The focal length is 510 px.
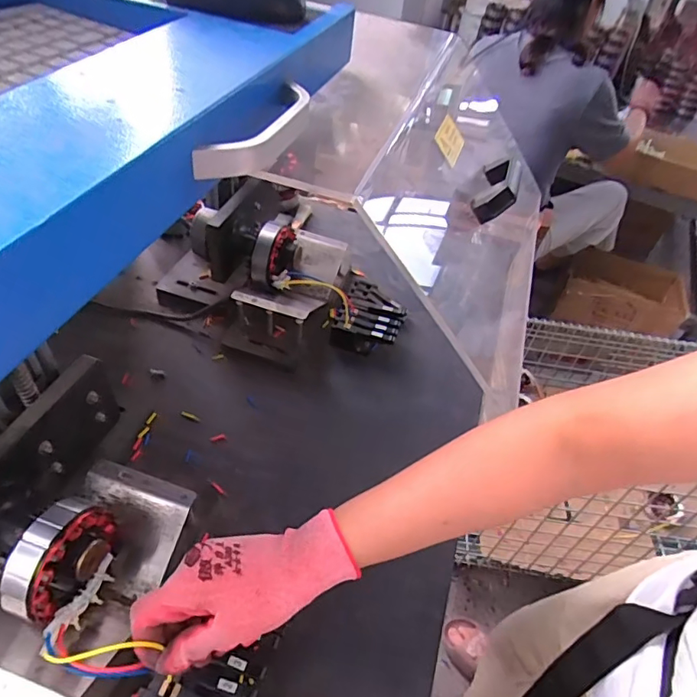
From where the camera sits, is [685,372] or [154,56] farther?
[154,56]

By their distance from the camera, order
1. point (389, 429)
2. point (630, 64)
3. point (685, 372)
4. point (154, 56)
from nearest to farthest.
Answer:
point (685, 372) < point (154, 56) < point (389, 429) < point (630, 64)

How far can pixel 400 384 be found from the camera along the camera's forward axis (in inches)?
25.64

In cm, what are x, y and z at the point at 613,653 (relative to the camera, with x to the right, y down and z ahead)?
(21.3, 24.5, 40.8)

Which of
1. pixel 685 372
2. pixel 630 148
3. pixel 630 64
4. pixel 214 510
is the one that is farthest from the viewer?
pixel 630 64

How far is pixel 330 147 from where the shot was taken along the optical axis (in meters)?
1.612

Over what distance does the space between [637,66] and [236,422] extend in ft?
7.065

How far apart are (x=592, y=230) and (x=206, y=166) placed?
1.469m

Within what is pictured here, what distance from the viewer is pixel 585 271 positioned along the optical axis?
1.709 m

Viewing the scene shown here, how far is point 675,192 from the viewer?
4.937 ft

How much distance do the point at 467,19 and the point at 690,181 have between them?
998 millimetres

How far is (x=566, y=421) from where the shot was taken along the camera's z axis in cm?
35.0

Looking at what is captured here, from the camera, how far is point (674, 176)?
1.497 metres

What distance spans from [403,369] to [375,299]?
0.109 meters

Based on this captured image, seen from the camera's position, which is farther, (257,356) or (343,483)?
(257,356)

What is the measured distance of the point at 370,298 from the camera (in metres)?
0.710

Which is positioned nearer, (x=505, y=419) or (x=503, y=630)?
(x=505, y=419)

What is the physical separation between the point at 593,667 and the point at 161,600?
355 mm

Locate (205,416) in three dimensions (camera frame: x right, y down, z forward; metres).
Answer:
(-0.165, 0.079, 0.587)

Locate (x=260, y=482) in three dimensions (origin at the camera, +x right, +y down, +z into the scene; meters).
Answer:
(-0.093, 0.141, 0.535)

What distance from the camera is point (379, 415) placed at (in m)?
0.606

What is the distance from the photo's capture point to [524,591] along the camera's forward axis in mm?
1229

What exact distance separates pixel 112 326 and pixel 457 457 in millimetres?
496
